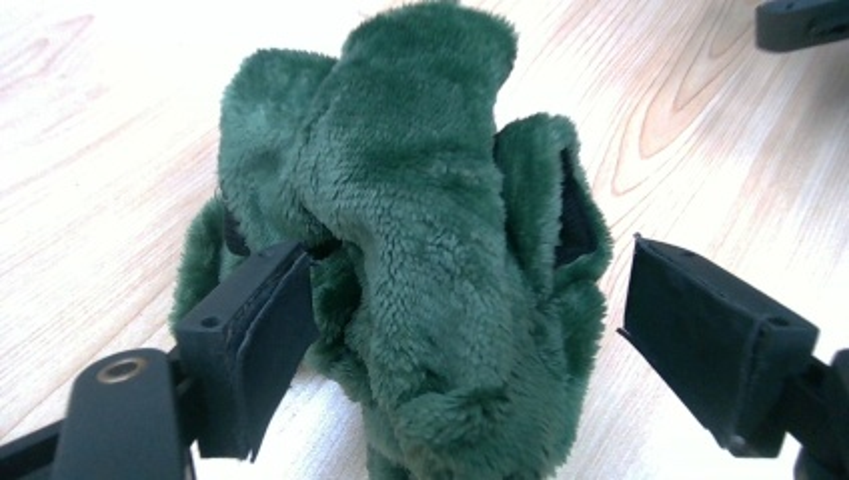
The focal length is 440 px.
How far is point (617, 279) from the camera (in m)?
0.190
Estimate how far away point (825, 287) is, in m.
0.196
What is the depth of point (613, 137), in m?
0.220
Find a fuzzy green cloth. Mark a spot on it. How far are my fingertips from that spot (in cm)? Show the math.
Where the fingertips would meet: at (461, 269), depth ≈ 11.4 cm
Fuzzy green cloth: at (421, 261), depth ≈ 8.7 cm
Forward = object depth - fingertip depth = 8.7 - 11.4 = -2.7 cm
Right of the fingertips ≈ -1.0 cm
Down from the fingertips ≈ -0.3 cm
Distance = √(forward² + right² + down²) = √((-2.7)² + (-1.0)² + (-0.3)²) = 2.9 cm
